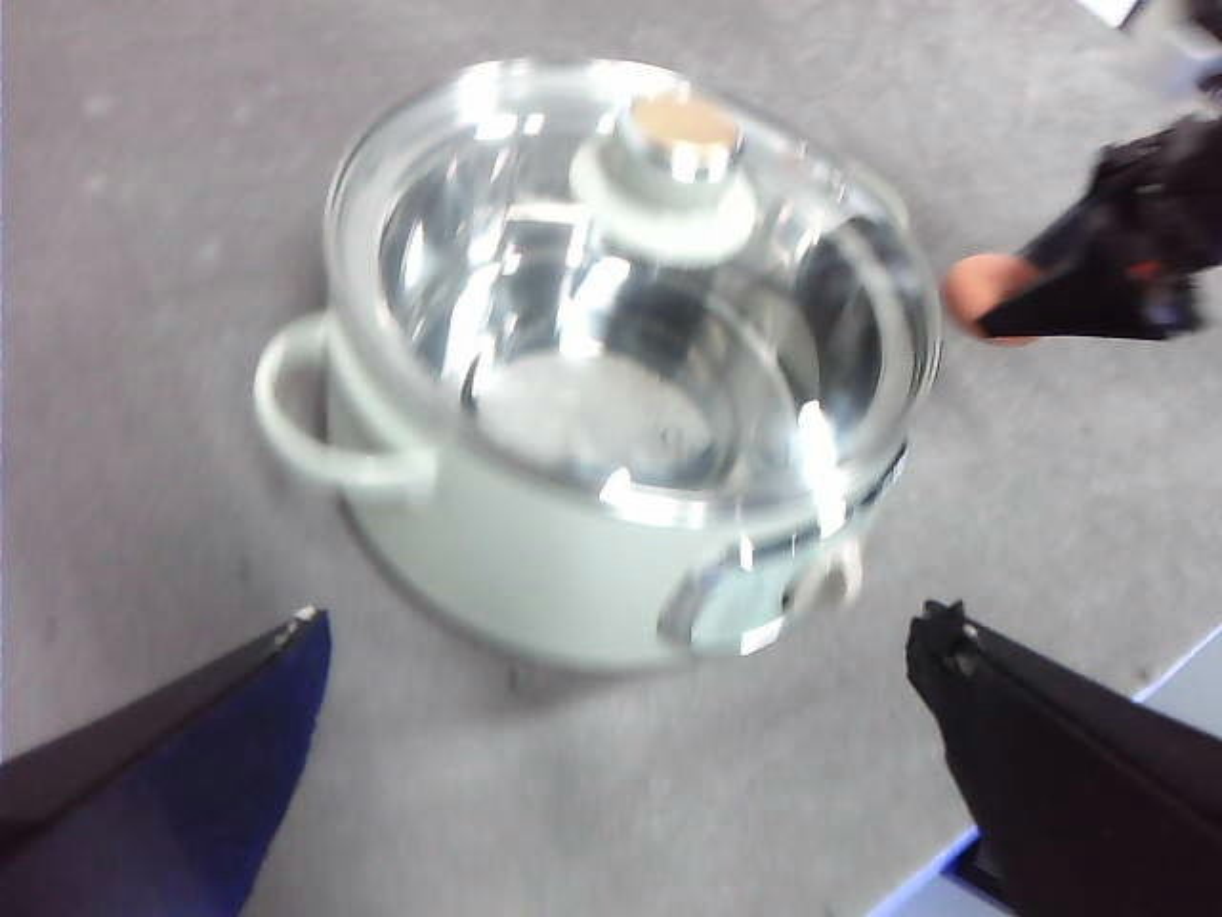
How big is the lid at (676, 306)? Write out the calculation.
True size ≈ 23.2 cm
Endpoints: (345, 163), (909, 407)
Size in pixels = √((909 - 345)² + (407 - 163)²) = 615 px
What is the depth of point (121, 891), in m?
0.085
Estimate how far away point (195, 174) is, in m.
0.506
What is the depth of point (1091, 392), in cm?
56.3
